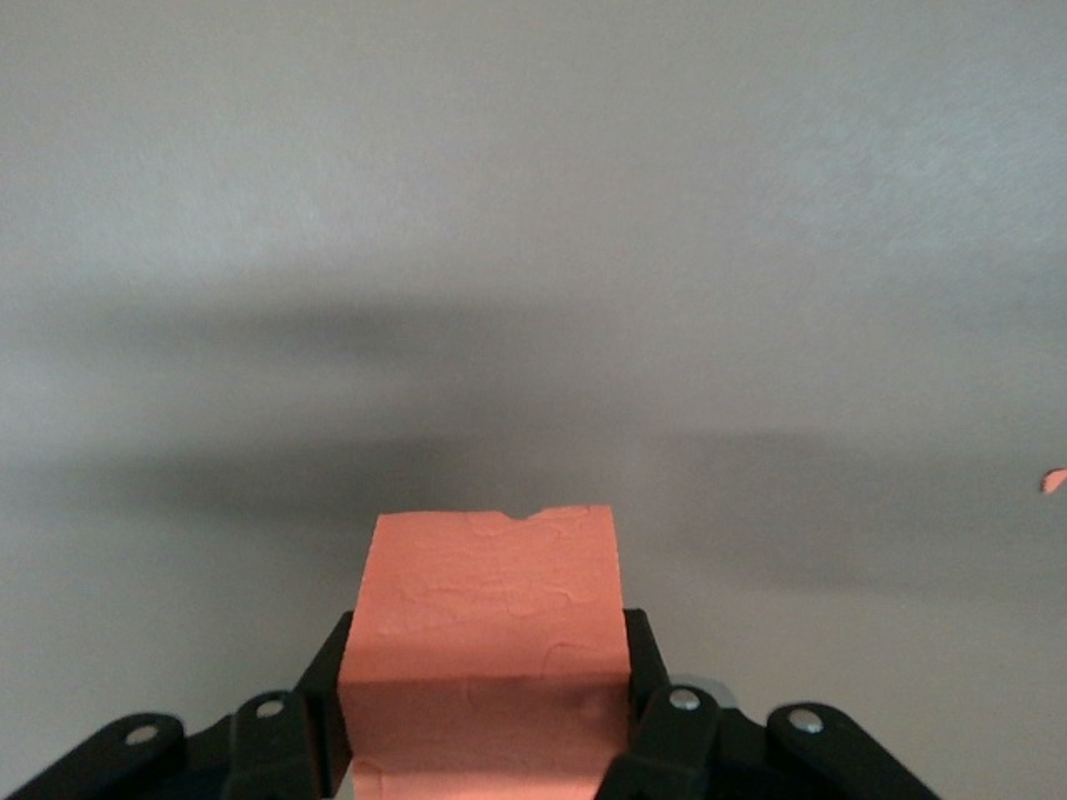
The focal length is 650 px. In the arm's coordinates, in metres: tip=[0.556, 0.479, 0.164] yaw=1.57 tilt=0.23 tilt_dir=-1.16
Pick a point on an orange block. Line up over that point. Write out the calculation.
Orange block: pixel (487, 665)
Where the gripper would land: (495, 637)
Offset right in the image ≈ 0.010 m
Offset up in the image ≈ 0.019 m (measured parallel to the ground, though from here the point appears below the landing spot)
Image right, in the arm's axes = (cos(yaw), sin(yaw)) = (cos(1.57), sin(1.57)) = (0.001, 1.000)
Image up, in the arm's axes = (-sin(yaw), cos(yaw)) = (-1.000, 0.001)
Move = offset right · image right + offset up · image up = 0.010 · (0.001, 1.000) + 0.019 · (-1.000, 0.001) = (-0.019, 0.010) m
Target = tip + move = (0.556, 0.479) + (-0.019, 0.010) = (0.537, 0.489) m
Length of the move = √((-0.019)² + 0.010²) = 0.021 m
Lined up to begin with (within 0.02 m)? 0.021 ≥ 0.02, so no
